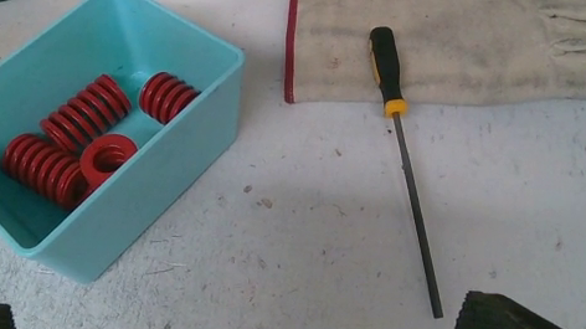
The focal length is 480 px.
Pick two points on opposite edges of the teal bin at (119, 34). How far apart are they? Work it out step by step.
Physical span ≈ 12.0 cm
Edges: (28, 43), (174, 201)
Span in the image = sqrt((174 - 28)^2 + (201 - 43)^2) = 215 px
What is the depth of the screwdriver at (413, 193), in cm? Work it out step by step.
Physical span ≈ 17.4 cm
Edges: (378, 27), (440, 317)
Span in the image = sqrt((440 - 378)^2 + (317 - 27)^2) = 297 px
Depth = focal length * physical span / span in the image = 480 * 17.4 / 297 = 28.1 cm
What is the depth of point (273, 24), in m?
0.36
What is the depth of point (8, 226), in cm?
22.3
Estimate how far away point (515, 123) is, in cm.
29.6
